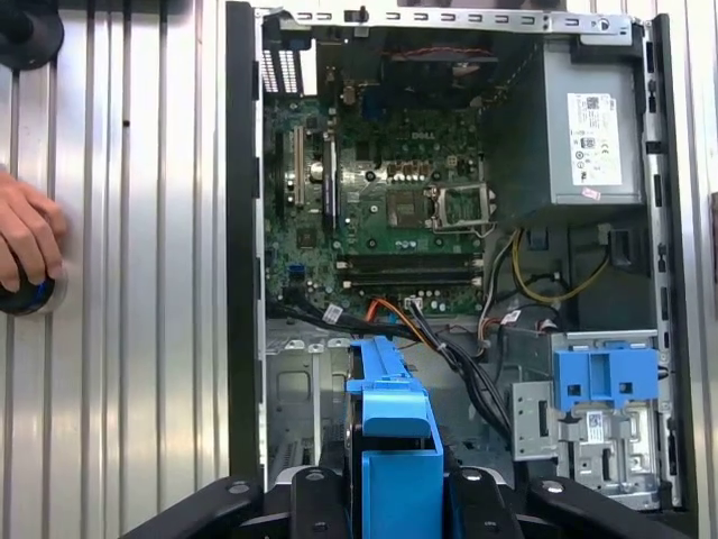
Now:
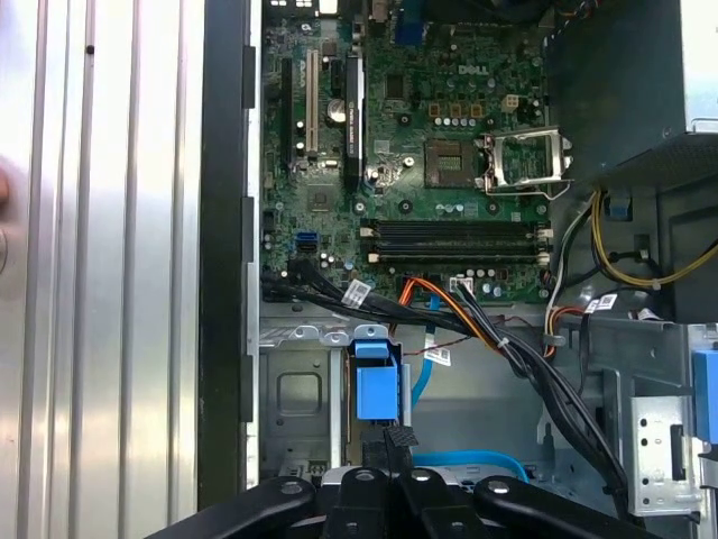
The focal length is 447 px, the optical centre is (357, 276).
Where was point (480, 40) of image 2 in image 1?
[428, 113]
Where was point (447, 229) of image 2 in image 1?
[404, 260]
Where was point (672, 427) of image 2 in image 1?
[540, 402]
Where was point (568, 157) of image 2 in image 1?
[493, 205]
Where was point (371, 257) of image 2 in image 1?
[346, 284]
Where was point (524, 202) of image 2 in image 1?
[463, 237]
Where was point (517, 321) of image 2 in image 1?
[459, 329]
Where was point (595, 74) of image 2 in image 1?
[508, 147]
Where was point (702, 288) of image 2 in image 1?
[592, 302]
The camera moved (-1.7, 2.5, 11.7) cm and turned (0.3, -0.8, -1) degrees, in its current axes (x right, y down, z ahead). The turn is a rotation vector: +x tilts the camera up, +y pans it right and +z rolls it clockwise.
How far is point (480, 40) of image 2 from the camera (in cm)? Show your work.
In image 1: (428, 113)
Lens distortion: small
Without the rotation = (428, 113) rotated by (-0.3, 0.8, 1) degrees = (437, 117)
Parallax in y = 117 - 40 = 77 px
Pixels from centre = 117 - 276 = -159 px
Depth = (focal length * move down - pixels from centre * move ahead) / parallax = (447 * 2.5 - (-159) * 11.7) / 77 = (1117.5 - (-1860.3)) / 77 = 2977.8 / 77 = 38.7 cm
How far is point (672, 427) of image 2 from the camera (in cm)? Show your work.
In image 1: (540, 402)
Lens distortion: small
Without the rotation = (540, 402) rotated by (-0.3, 0.8, 1) degrees = (545, 409)
Parallax in x = 545 - 672 = -127 px
Pixels from centre = 545 - 357 = 188 px
Depth = (focal length * move right - pixels from centre * move ahead) / parallax = (447 * (-1.7) - 188 * 11.7) / (-127) = (-759.9 - 2199.6) / (-127) = -2959.5 / (-127) = 23.3 cm
